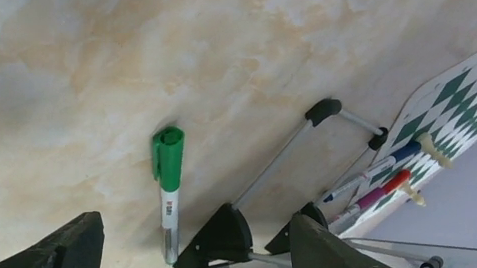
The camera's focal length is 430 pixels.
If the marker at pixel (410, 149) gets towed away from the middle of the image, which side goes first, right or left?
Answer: right
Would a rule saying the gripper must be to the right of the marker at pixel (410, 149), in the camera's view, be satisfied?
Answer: no
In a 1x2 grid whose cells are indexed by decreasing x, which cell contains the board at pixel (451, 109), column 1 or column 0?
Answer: column 0
